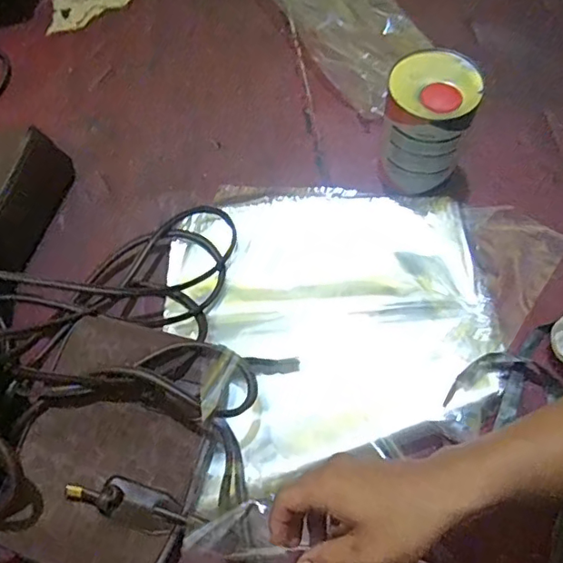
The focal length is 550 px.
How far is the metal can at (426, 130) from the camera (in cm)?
64.0
